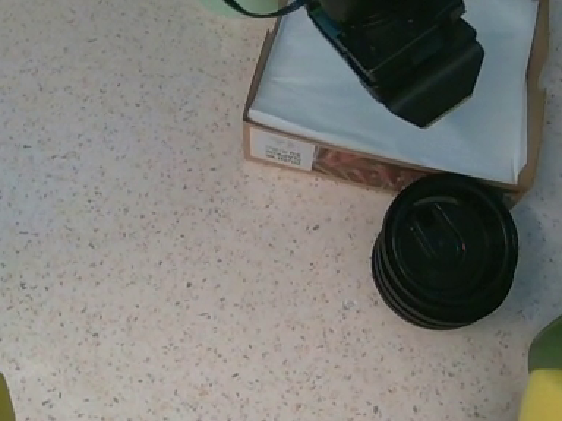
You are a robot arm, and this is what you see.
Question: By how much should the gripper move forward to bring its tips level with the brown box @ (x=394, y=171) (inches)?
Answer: Approximately 12.2 in

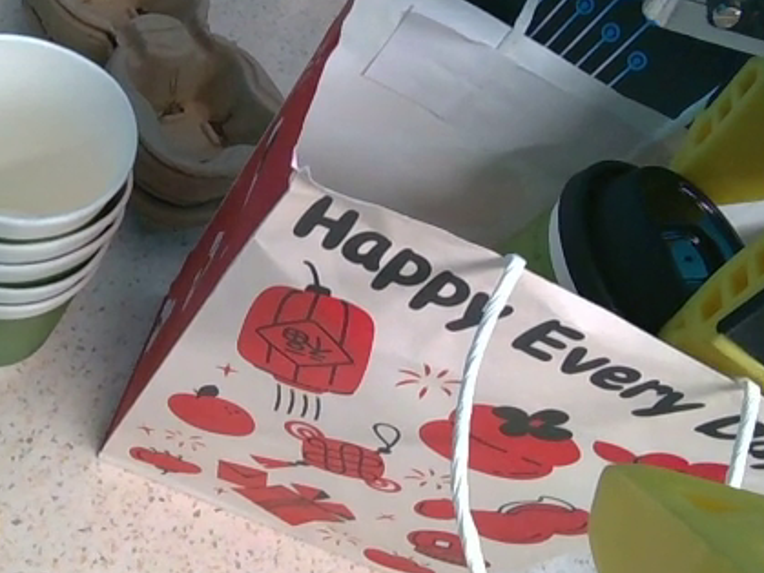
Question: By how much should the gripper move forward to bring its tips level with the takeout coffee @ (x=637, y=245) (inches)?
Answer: Approximately 5.5 in

